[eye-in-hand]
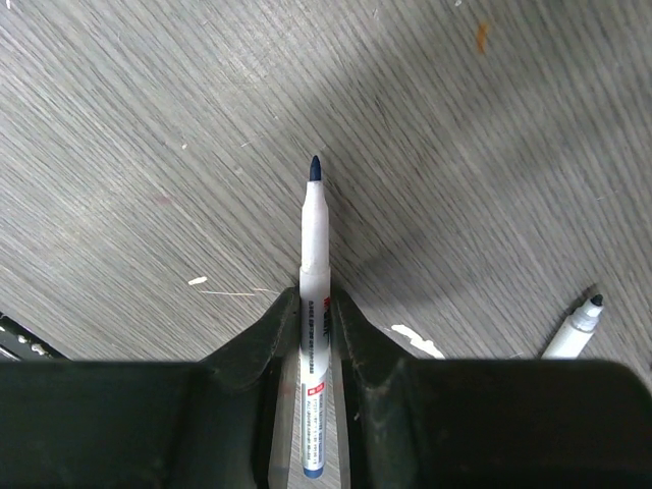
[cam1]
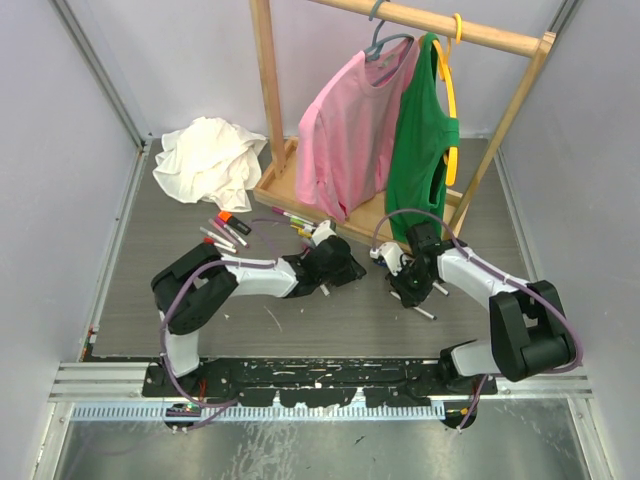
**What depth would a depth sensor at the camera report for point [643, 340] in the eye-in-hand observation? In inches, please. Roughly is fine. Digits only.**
6

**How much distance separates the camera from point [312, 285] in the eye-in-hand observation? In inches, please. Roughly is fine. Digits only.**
5

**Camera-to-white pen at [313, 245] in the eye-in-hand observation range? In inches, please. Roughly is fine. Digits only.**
5

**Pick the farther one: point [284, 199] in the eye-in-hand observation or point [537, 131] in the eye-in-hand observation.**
point [284, 199] in the eye-in-hand observation

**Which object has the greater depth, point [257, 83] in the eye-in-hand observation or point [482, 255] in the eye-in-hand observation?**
point [482, 255] in the eye-in-hand observation

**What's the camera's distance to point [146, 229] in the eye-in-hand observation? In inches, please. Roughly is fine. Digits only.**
6

